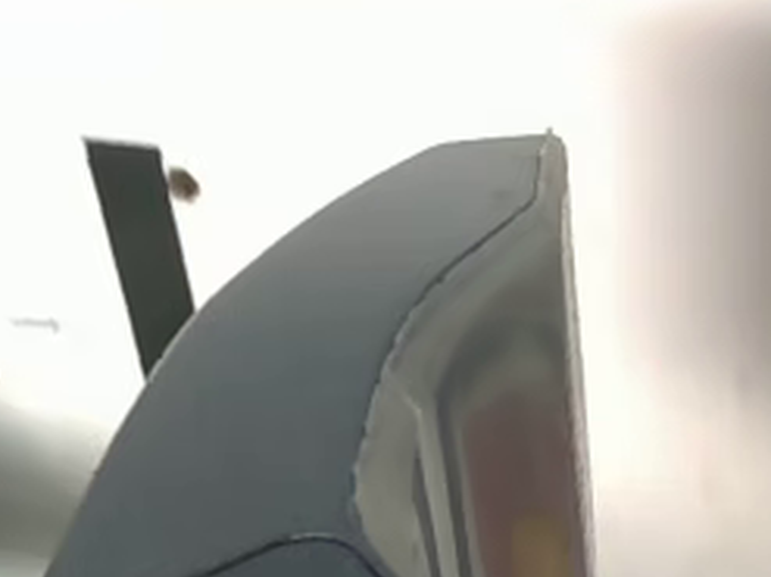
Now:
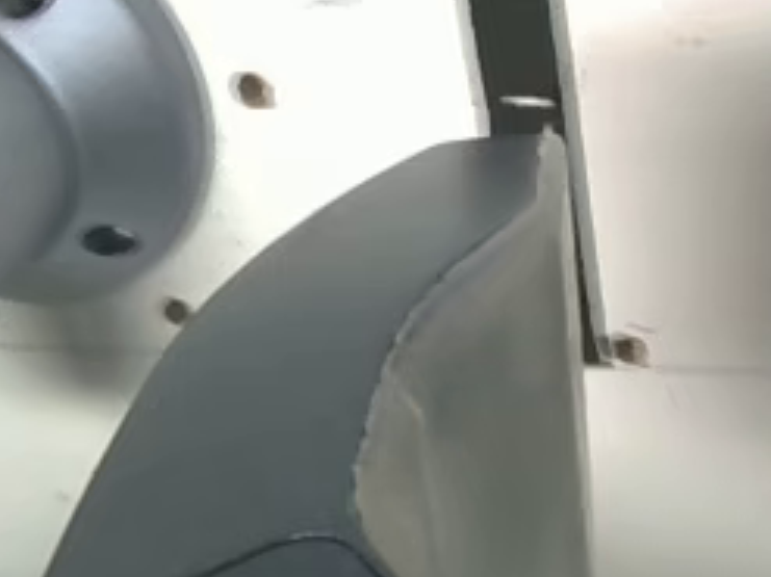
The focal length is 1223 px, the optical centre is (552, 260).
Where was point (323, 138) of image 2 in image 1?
[35, 409]
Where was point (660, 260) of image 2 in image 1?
hidden
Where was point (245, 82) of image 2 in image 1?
out of view
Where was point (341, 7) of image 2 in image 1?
[44, 327]
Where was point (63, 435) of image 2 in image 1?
out of view
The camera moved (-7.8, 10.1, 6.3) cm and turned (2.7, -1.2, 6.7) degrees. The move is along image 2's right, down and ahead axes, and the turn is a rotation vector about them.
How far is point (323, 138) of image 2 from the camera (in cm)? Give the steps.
Same point in image 1: (35, 409)
Lens distortion: small
Without the rotation = (35, 409) rotated by (-2.7, 1.2, -6.7) degrees = (85, 524)
Parallax in y = 524 - 138 = 386 px
Pixels from centre = 524 - 260 = 264 px
Depth = (focal length * move down - pixels from centre * move ahead) / parallax = (1223 * 10.1 - 264 * 6.3) / 386 = (12352.3 - 1663.2) / 386 = 10689.1 / 386 = 27.7 cm
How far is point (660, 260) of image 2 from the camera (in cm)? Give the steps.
Same point in image 1: hidden, so can't triangulate
Estimated depth: about 27.2 cm
